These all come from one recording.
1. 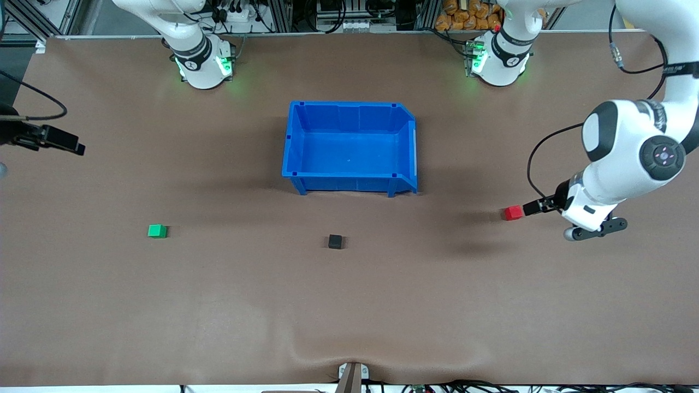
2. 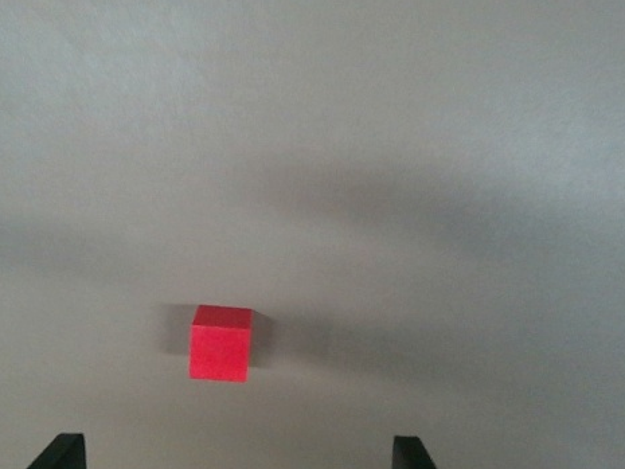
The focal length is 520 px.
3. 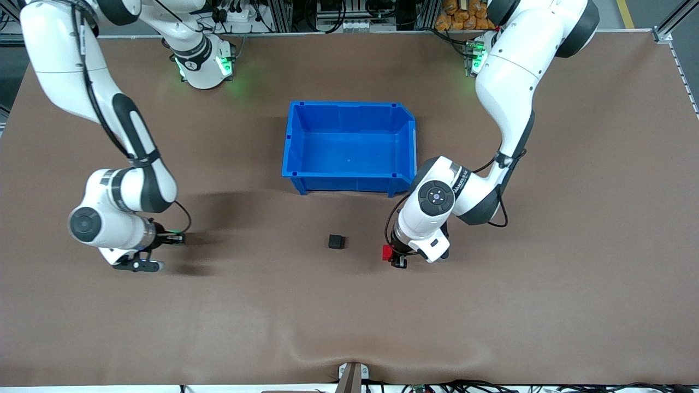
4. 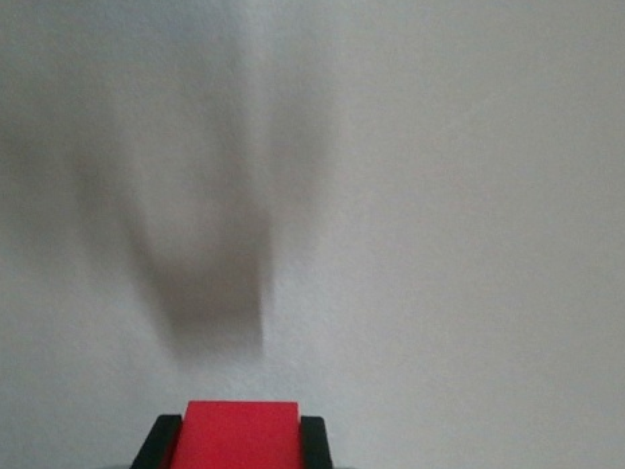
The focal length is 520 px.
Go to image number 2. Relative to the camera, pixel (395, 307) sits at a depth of 318 millimetres.
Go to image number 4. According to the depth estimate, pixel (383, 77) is 194 millimetres from the camera.
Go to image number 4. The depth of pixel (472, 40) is 197 millimetres.
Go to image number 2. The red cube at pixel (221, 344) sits 286 millimetres from the camera.
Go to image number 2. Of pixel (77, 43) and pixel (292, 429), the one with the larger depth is pixel (292, 429).
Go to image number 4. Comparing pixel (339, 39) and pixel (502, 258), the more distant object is pixel (502, 258).
